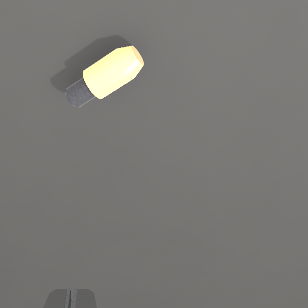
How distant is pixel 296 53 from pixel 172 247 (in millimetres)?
157

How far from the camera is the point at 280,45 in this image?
0.234 m

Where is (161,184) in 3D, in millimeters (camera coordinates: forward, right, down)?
(288, 4, 19)

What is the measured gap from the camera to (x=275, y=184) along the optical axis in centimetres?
29.8

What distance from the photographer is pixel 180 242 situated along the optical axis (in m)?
0.327

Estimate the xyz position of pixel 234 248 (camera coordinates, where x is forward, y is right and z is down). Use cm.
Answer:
(33.7, 5.6, 6.7)

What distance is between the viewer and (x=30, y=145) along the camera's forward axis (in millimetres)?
258

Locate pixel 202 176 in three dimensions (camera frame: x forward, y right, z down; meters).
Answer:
(0.287, 0.029, 0.014)

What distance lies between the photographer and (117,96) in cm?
24.3

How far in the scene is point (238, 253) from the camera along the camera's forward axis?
1.118 ft

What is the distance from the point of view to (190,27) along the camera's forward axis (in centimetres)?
22.3

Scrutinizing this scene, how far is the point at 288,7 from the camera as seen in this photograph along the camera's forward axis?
0.222 m

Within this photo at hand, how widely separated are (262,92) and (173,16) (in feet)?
0.215

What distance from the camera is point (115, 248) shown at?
12.79 inches

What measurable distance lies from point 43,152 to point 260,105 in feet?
0.398
